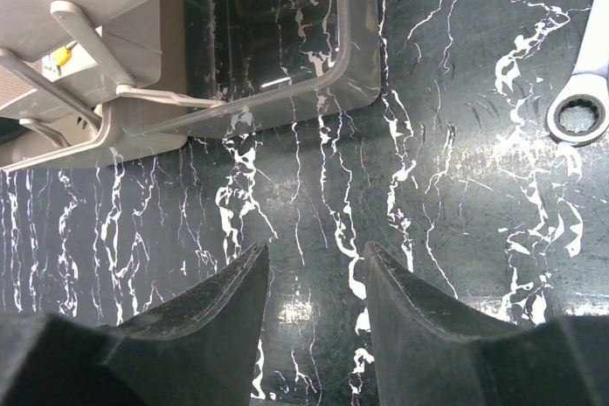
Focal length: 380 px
[request] Looking at the image, how far left or right of the fingertips is the wrench located at (584, 87)? Give it in centimetres. Roughly is fine.
[reply] Approximately 18 cm right.
[request] How far should the end effector advance along its axis to be level with the wrench located at (584, 87)? Give it in centimetres. Roughly is fine.
[reply] 13 cm more.
